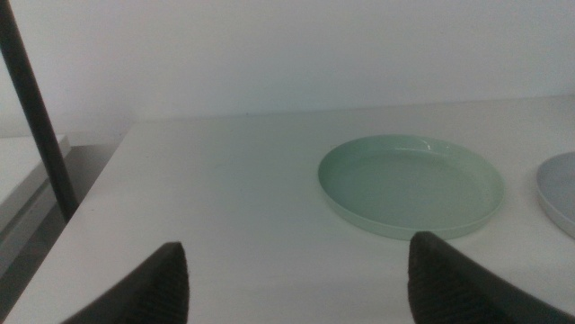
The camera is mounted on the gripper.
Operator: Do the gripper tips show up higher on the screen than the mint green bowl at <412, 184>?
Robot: no
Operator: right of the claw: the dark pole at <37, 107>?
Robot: no
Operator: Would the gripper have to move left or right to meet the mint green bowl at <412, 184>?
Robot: right
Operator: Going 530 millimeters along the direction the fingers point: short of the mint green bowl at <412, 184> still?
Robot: no
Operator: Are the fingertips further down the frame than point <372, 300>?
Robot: no
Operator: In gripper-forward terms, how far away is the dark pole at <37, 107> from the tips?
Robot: roughly 265 millimeters
